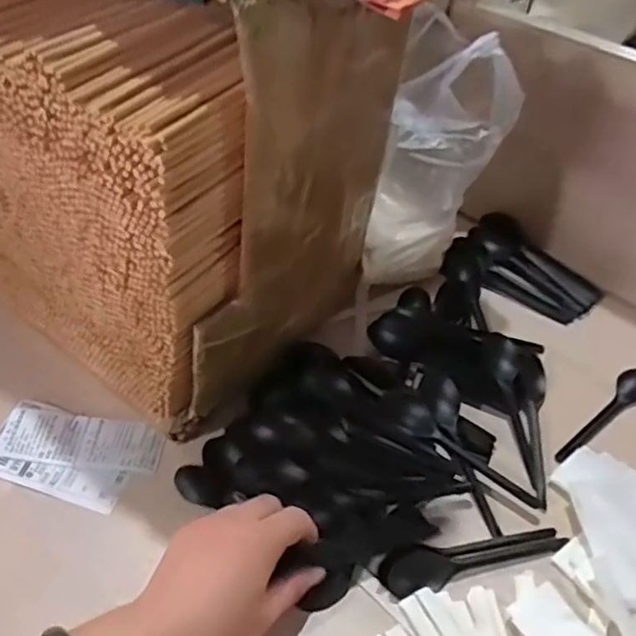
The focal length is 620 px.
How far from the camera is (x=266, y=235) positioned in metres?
0.431

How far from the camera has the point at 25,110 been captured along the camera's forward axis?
15.46 inches

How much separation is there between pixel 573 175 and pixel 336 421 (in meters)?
0.334

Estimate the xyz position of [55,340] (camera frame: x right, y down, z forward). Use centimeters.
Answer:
(-23.4, 2.0, 53.0)

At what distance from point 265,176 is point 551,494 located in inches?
13.01

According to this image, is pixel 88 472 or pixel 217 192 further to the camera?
pixel 88 472

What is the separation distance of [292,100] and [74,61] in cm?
12.9

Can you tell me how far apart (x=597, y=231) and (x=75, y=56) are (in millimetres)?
492

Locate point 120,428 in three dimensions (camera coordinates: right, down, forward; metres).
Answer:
(-0.169, 0.095, 0.508)

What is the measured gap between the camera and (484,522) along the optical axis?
1.557ft

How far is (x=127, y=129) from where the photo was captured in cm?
34.6

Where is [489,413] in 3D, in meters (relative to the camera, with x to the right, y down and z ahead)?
(0.146, 0.084, 0.542)

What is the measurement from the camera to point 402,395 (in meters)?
0.527

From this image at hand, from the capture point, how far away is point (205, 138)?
1.176 ft

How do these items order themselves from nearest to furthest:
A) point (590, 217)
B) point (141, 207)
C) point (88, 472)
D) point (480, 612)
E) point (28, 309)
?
1. point (141, 207)
2. point (480, 612)
3. point (88, 472)
4. point (28, 309)
5. point (590, 217)

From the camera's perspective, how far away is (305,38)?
0.371 meters

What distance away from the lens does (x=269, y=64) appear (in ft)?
1.175

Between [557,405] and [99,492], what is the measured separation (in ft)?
1.304

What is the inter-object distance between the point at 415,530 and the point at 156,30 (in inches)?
15.36

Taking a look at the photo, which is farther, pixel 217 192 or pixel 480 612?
pixel 480 612

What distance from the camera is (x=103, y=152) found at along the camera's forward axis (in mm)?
361

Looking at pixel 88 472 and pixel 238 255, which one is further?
pixel 88 472

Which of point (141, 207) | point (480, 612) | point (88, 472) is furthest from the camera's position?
point (88, 472)
